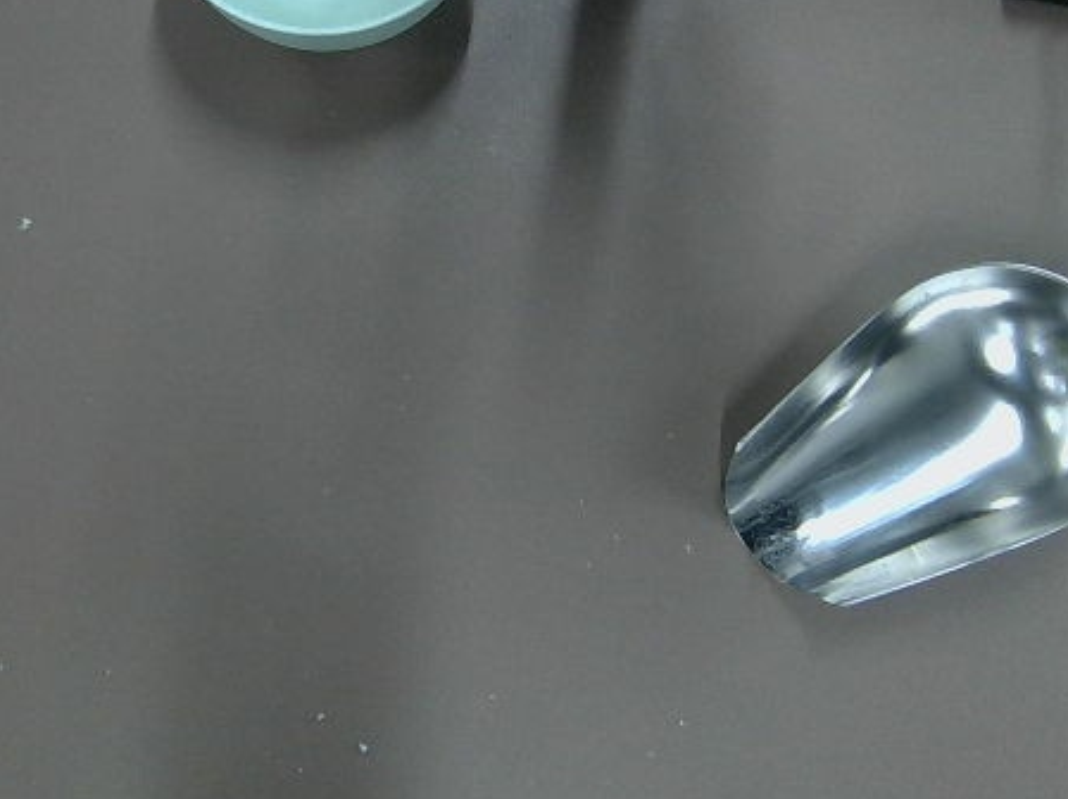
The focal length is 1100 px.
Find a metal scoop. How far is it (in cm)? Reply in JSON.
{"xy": [945, 436], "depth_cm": 40.4}
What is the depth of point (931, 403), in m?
0.41
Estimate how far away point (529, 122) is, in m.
0.46
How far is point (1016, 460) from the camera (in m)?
0.40
